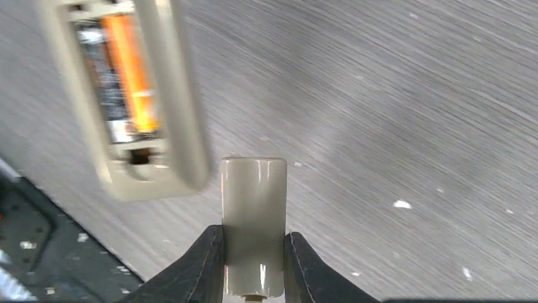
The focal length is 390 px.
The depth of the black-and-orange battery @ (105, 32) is 13.3 cm.
